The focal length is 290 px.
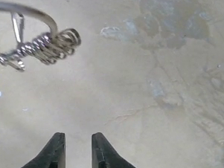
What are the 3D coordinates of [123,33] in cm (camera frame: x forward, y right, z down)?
(33.6, 1.2, -5.6)

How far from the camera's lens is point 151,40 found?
1.097ft

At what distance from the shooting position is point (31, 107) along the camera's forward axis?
34.1 centimetres

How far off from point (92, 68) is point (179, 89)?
3.92 inches

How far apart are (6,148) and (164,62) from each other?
0.21 m

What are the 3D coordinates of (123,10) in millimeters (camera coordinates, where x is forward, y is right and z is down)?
(337, 12, -82)

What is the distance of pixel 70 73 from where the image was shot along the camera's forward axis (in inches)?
13.35

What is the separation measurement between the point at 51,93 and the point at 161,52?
133 mm

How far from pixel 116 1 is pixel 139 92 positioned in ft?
0.35

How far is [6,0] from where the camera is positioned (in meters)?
0.34

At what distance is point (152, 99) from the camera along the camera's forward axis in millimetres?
334

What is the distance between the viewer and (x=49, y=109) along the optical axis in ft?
1.11

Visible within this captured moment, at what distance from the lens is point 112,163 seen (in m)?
0.10

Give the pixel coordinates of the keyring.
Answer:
(32, 10)

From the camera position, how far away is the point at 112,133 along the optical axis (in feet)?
1.10
